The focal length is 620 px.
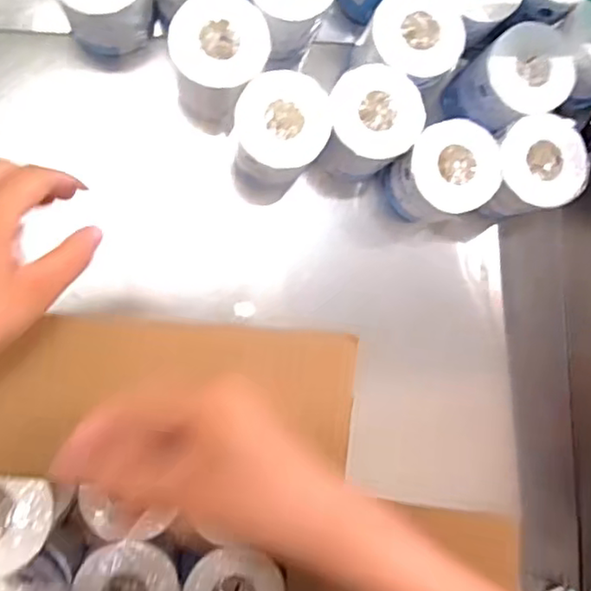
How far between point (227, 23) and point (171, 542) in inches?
21.31

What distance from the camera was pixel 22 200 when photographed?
32.5 cm

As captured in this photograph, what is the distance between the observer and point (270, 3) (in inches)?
24.97

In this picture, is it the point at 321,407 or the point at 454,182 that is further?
the point at 454,182

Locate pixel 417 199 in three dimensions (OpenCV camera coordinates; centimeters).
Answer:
(13.4, -10.6, 68.5)

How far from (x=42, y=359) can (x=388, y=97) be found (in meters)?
0.445

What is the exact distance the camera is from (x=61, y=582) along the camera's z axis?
1.805 feet

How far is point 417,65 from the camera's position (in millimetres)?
653

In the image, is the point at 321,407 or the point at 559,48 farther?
the point at 559,48

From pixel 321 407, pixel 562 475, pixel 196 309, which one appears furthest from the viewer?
pixel 562 475

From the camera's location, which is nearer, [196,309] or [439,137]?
[439,137]

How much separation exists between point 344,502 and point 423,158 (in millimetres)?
448

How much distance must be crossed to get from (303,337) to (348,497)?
120 millimetres

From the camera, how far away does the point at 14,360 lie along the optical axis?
362mm

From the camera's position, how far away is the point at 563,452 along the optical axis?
0.818 meters

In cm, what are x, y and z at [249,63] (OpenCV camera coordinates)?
(-4.7, -23.7, 62.3)

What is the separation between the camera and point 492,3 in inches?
26.70

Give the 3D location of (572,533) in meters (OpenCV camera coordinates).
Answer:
(0.355, 0.305, 0.824)

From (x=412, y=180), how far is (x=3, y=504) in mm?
493

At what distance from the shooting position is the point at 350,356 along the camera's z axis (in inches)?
15.53

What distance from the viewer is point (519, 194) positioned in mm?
671

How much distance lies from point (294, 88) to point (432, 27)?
0.541ft

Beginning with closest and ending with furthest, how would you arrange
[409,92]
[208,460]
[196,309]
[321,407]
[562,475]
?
[208,460] < [321,407] < [409,92] < [196,309] < [562,475]
